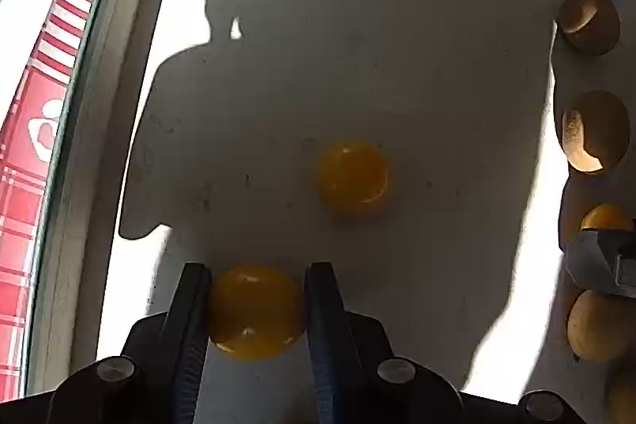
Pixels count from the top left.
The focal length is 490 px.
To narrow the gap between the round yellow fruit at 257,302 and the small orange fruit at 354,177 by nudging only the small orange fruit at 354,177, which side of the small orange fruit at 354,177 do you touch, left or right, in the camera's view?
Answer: Right
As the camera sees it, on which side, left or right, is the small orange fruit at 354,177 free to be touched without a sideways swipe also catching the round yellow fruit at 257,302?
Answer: Right
